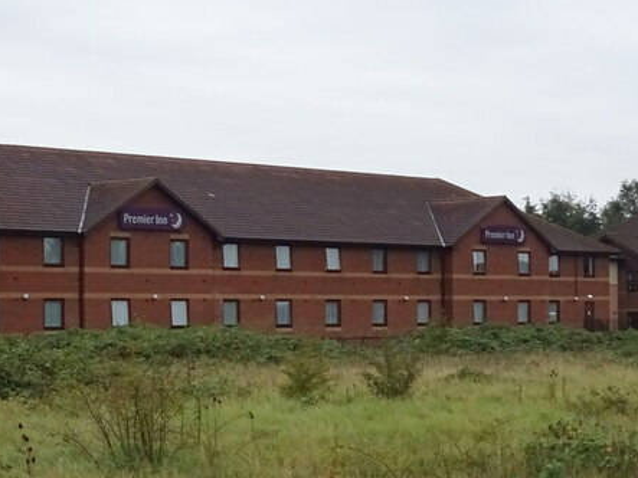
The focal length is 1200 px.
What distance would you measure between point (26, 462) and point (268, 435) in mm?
4311

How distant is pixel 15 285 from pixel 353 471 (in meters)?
34.9

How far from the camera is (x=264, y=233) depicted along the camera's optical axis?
170 ft

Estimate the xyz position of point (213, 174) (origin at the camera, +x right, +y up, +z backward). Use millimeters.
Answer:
(-4880, 2974, -55718)

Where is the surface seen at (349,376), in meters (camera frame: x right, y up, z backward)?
(0.70, -3.22, -28.30)

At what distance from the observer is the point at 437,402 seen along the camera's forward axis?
65.8 ft

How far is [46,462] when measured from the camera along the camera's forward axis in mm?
13476

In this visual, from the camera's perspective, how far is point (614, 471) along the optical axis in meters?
12.6

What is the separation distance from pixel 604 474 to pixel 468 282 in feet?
155

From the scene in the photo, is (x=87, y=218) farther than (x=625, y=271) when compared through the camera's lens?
No

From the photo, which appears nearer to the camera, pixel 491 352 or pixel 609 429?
pixel 609 429

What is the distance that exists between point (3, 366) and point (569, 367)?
13.4 metres

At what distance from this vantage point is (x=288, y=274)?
53.1 meters

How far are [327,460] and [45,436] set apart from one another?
204 inches

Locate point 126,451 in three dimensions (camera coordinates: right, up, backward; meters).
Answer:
(-2.14, -2.36, -13.31)

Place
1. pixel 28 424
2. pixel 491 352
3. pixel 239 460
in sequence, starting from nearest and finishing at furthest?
pixel 239 460, pixel 28 424, pixel 491 352

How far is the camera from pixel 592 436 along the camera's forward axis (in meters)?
14.5

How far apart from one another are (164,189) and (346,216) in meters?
11.2

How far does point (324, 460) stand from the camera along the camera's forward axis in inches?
502

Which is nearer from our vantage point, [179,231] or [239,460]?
[239,460]

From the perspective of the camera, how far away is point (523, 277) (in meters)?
62.0

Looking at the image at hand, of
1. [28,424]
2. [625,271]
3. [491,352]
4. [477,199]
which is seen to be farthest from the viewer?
[625,271]

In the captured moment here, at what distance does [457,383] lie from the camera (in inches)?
963
